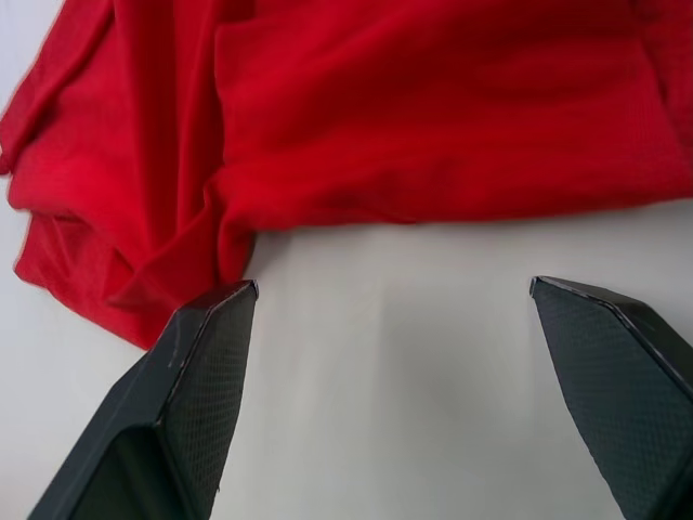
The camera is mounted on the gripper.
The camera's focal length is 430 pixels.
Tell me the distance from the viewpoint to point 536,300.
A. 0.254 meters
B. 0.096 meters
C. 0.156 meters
B
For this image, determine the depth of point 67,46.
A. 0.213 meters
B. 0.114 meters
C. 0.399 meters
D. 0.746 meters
A
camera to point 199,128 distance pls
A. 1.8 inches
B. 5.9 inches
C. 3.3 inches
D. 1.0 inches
B
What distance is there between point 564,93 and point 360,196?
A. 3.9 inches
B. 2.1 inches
B
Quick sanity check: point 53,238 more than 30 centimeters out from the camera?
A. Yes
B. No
B
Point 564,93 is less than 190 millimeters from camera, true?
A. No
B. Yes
B
